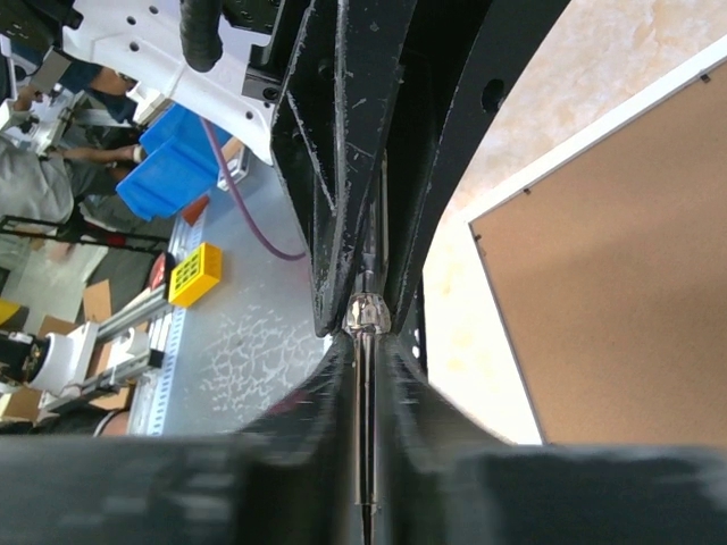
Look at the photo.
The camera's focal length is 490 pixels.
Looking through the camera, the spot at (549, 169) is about 16 in away.
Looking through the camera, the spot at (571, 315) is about 14 in away.
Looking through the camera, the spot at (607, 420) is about 12 in away.
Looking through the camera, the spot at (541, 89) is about 19 in away.
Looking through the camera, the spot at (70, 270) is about 170 in away.
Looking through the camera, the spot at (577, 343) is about 14 in away.
